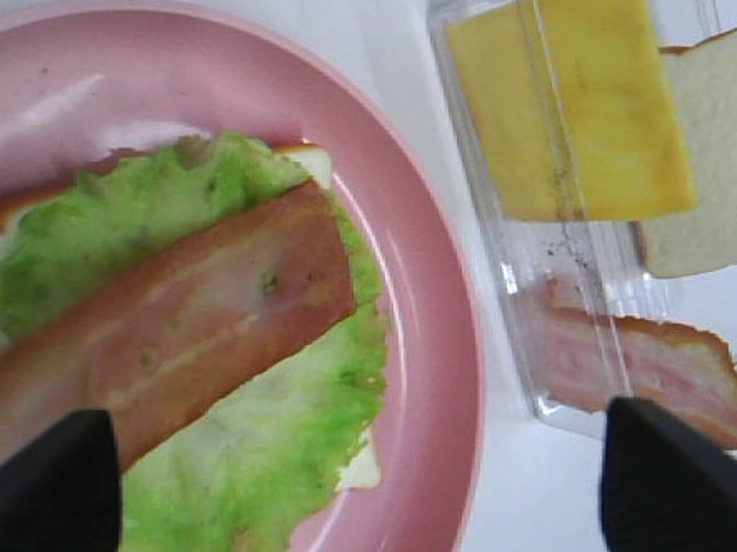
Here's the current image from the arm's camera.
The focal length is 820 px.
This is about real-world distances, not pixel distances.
Q: How distant is the spot at column 230, row 250 from the spot at column 561, row 459? Answer in a sentence.
A: Measured point to point, the spot at column 561, row 459 and the spot at column 230, row 250 are 8.2 in apart.
Q: distance from camera to the spot at column 399, row 531? Answer in a sentence.
A: From where the picture was taken, the spot at column 399, row 531 is about 10.9 in away.
Q: What is the distance between the camera and the spot at column 230, row 250? Answer in a sentence.
A: Along the camera's viewing axis, the spot at column 230, row 250 is 8.4 in out.
Q: How far does the spot at column 259, row 262 sit from the spot at column 399, row 531? Answer in a sentence.
A: The estimated distance from the spot at column 259, row 262 to the spot at column 399, row 531 is 4.4 in.
